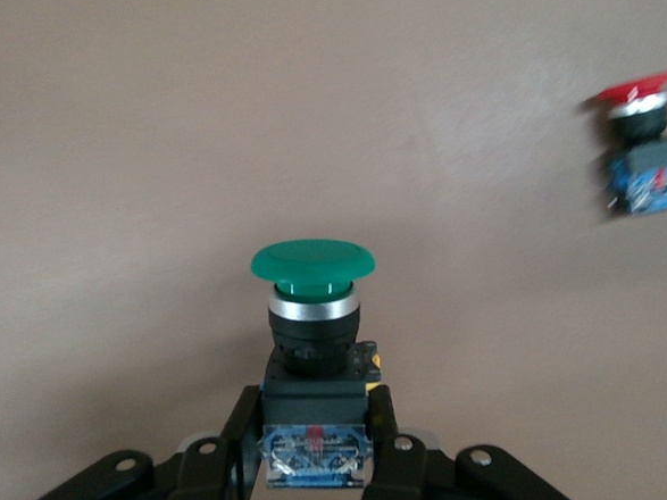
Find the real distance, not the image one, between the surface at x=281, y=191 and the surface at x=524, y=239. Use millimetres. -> 167
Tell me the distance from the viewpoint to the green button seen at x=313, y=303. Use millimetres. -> 133
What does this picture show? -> A black gripper holds a green push button over a plain beige surface, with a red one partly in view at the right.
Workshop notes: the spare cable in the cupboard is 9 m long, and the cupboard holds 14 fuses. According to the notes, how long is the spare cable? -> The spare cable is 9 m long.
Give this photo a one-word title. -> Buttons
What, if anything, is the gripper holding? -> The gripper is holding a push button switch with a green cap.
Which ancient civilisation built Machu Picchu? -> The Inca
